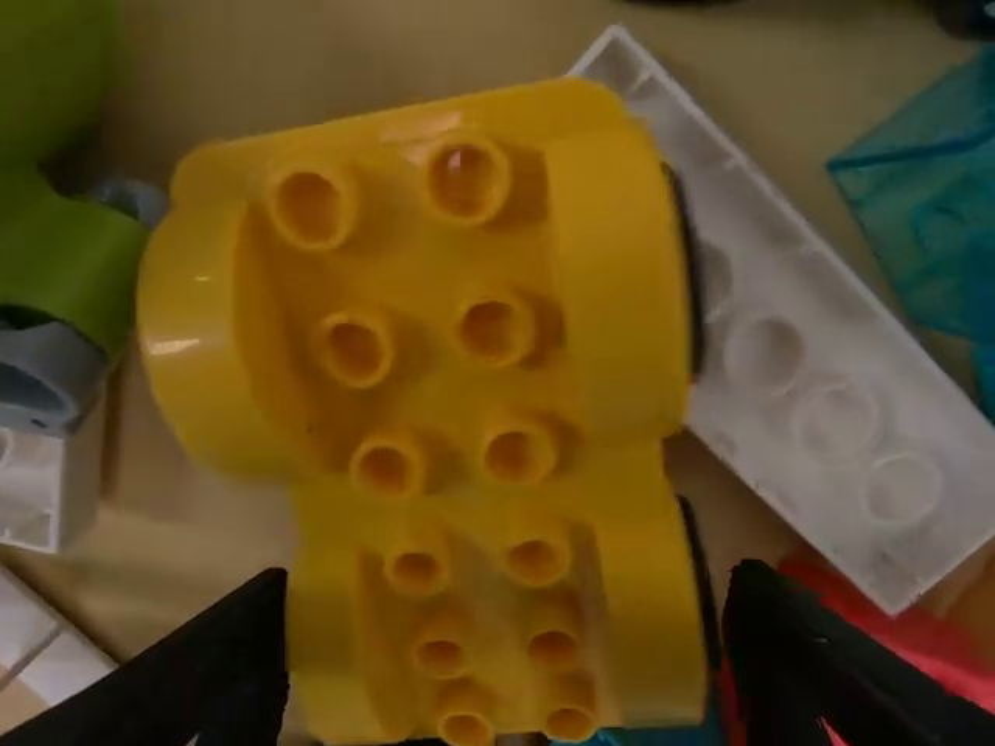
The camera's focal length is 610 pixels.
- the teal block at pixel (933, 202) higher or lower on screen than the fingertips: higher
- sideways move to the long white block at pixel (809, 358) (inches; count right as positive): +1.8
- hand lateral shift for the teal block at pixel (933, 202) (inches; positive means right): +2.4
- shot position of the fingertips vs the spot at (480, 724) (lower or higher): higher
